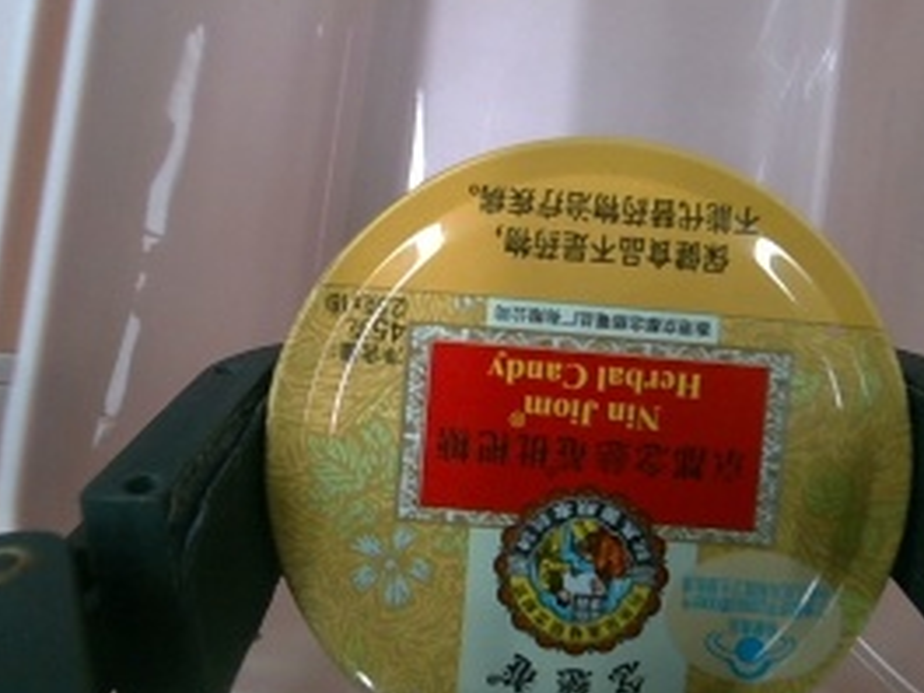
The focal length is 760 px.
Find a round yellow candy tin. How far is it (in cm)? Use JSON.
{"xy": [589, 460], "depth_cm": 7.5}
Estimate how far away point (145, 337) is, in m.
0.13
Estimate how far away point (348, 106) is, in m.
0.23
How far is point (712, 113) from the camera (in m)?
0.23
